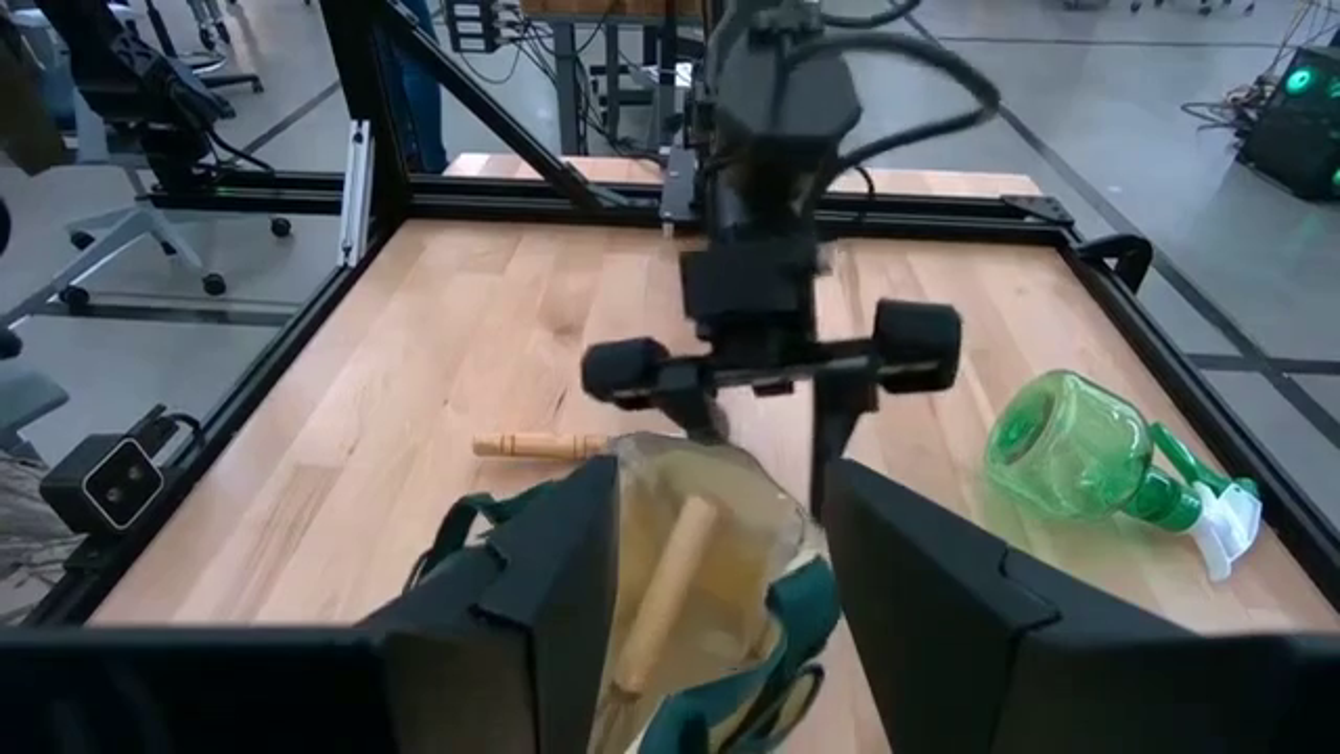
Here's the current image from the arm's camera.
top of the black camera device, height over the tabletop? roughly 2.2 in
